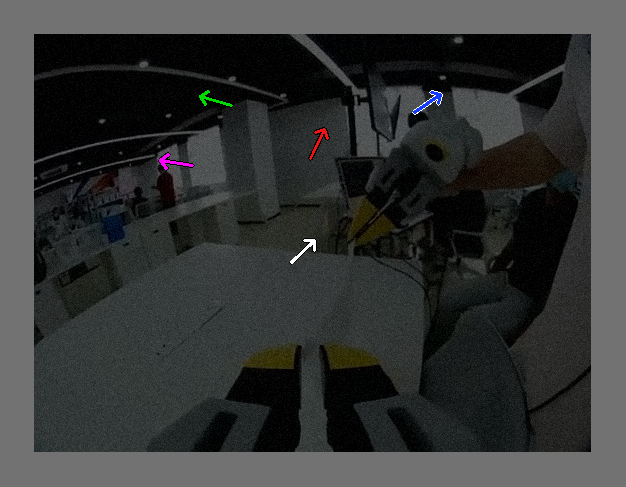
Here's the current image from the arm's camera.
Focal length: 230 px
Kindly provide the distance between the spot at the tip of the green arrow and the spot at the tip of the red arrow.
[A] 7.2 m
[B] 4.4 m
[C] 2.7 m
C
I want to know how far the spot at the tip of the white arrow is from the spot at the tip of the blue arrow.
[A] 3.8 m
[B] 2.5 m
A
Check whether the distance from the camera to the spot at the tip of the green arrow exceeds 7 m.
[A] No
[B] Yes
A
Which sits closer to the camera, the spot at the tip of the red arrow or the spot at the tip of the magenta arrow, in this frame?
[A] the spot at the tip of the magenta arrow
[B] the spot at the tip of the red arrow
B
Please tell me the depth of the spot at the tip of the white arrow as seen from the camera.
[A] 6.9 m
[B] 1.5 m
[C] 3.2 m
C
